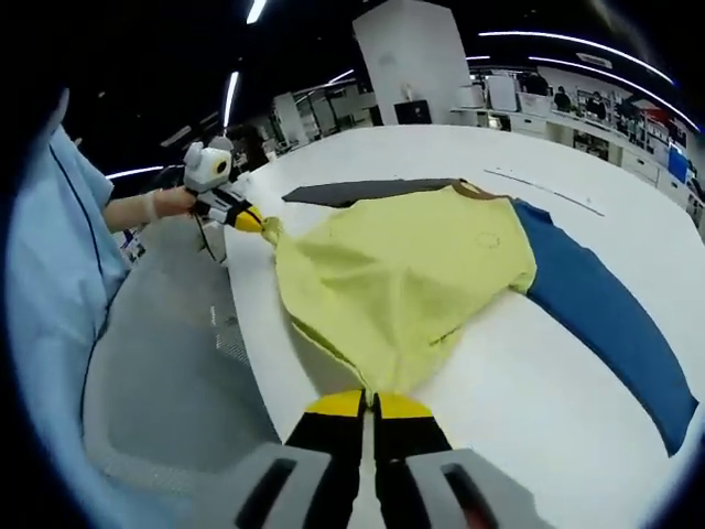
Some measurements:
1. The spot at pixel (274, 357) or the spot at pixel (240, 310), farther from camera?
spot at pixel (240, 310)
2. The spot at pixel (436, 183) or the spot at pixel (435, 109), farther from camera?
spot at pixel (435, 109)
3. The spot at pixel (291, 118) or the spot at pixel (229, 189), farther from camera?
spot at pixel (291, 118)
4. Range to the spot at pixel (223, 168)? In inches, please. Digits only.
11.6
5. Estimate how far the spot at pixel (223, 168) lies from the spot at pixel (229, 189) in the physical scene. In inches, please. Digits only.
1.8
